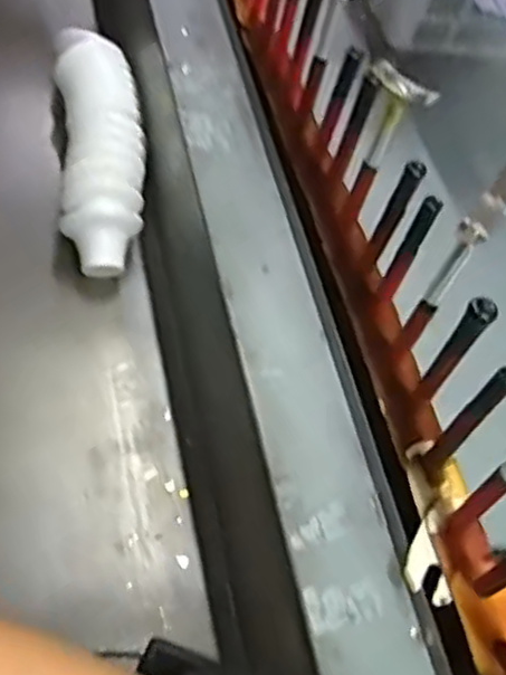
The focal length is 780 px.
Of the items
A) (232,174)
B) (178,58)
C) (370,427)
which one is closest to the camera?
(370,427)

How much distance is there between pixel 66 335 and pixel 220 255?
23.0 cm

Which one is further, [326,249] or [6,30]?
[6,30]

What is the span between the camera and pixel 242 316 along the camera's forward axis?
2.370 feet

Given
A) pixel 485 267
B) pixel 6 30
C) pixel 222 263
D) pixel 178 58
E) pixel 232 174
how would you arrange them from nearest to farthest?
pixel 222 263, pixel 232 174, pixel 178 58, pixel 485 267, pixel 6 30

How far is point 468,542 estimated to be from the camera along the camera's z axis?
613 millimetres

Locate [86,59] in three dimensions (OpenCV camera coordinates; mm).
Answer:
(-222, -368, 1041)

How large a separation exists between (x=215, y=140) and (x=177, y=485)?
1.254ft

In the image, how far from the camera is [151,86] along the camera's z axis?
1.034 metres

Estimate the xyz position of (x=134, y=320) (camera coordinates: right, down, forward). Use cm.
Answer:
(-14.1, -2.0, 91.2)

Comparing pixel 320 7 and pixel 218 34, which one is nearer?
pixel 320 7

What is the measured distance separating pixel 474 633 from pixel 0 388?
0.539 meters

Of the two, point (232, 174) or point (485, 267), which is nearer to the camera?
point (232, 174)

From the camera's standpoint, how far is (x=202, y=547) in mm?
763

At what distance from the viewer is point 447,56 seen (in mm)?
1062

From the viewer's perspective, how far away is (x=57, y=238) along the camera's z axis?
94.4cm

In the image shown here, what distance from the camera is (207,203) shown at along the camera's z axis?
2.674 feet

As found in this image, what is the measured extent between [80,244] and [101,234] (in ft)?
0.086

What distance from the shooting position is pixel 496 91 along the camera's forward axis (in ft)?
3.604

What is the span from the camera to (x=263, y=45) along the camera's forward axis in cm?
92.6

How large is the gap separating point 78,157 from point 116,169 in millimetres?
47

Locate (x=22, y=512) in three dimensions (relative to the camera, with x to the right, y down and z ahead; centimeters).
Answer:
(-23.5, 17.8, 76.7)

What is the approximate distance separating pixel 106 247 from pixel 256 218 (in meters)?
0.204
